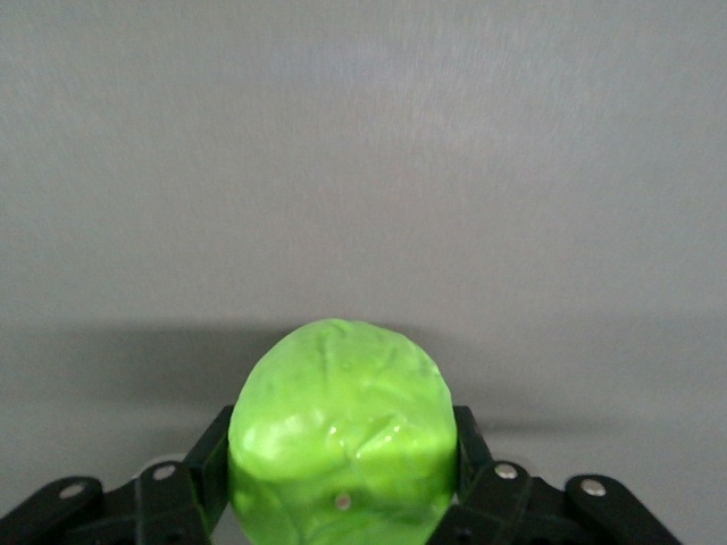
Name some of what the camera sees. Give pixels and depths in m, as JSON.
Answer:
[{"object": "apple", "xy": [341, 438], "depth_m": 0.115}]

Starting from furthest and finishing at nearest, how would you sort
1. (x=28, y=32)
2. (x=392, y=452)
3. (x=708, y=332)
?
(x=708, y=332) > (x=28, y=32) > (x=392, y=452)

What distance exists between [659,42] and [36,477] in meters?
0.312

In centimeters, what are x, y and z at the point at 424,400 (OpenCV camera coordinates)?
(1.7, 3.6, 12.7)

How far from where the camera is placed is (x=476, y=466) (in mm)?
117

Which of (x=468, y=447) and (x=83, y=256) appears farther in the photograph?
(x=83, y=256)

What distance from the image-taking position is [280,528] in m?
0.117

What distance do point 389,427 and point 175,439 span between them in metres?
0.113

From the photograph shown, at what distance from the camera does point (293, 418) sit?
0.117 m

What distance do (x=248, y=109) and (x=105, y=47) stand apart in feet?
0.189

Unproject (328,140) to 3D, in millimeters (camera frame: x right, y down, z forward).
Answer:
(-15, -53, 173)

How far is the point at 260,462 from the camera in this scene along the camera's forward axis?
11.7 centimetres

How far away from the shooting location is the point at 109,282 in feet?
0.575

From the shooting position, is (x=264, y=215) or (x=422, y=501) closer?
(x=422, y=501)

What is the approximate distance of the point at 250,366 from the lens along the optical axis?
0.182m

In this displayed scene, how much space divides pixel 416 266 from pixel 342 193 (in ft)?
0.137

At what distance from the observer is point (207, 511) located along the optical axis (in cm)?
12.2

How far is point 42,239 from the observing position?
17.2 cm
